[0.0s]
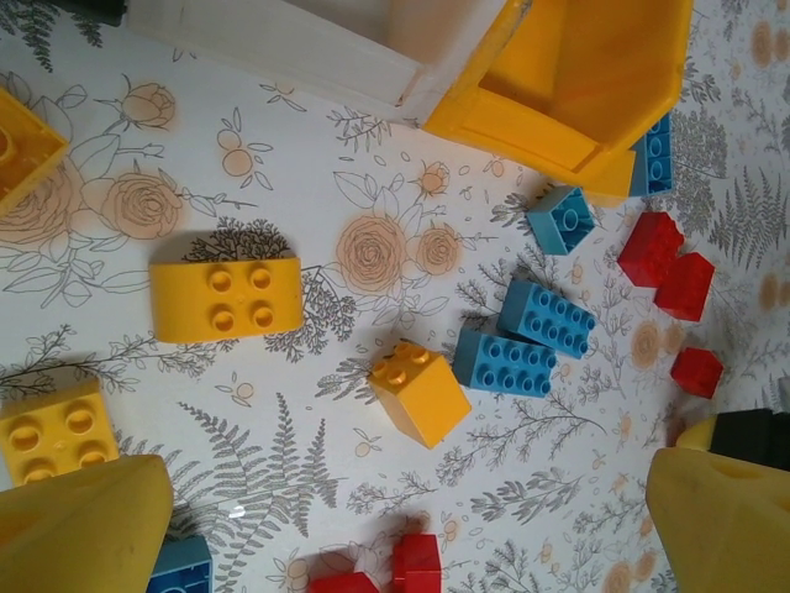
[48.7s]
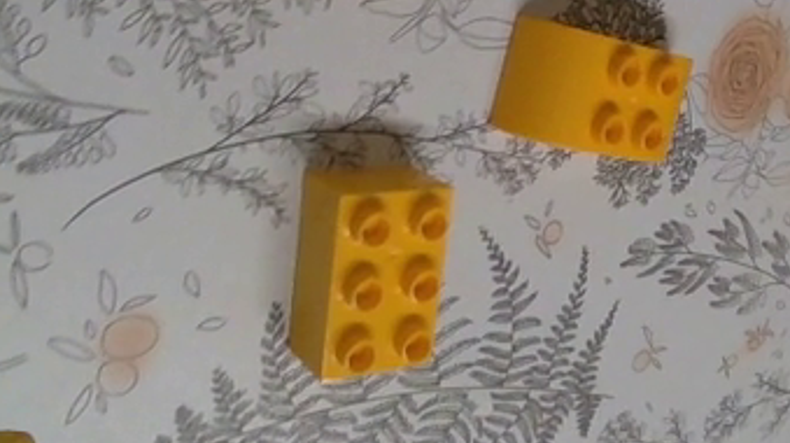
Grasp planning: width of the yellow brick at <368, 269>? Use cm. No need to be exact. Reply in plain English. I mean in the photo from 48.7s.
In reality, the yellow brick at <368, 269> is 4 centimetres wide.
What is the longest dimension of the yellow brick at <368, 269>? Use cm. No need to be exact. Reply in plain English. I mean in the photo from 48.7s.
Measured end to end, the yellow brick at <368, 269> is approximately 5 centimetres.
